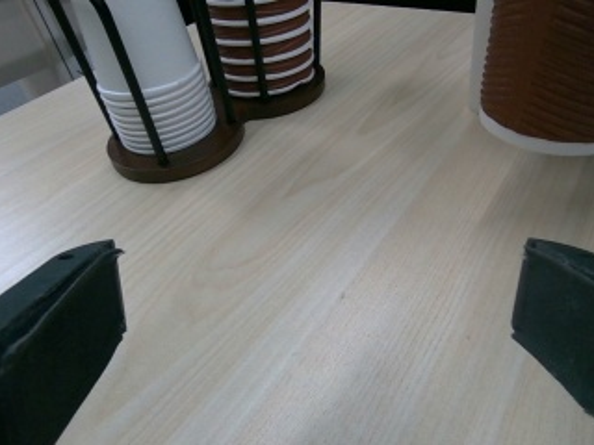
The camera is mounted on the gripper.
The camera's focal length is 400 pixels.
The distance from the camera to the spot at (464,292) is 19.4 cm.
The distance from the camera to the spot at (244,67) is 31.5 cm.
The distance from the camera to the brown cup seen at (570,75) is 16.0 cm.
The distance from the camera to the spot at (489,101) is 19.1 cm.
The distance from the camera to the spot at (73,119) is 37.0 cm.
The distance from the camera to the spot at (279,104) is 32.8 cm.
